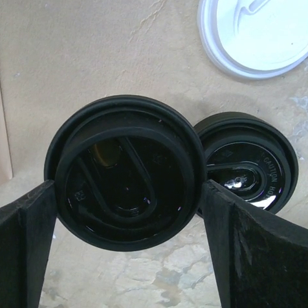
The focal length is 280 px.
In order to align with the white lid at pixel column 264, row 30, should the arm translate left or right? From what I can see, right.
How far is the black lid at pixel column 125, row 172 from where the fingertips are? 0.9 cm in a straight line.
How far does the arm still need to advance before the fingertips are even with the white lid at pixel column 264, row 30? Approx. 10.9 cm.
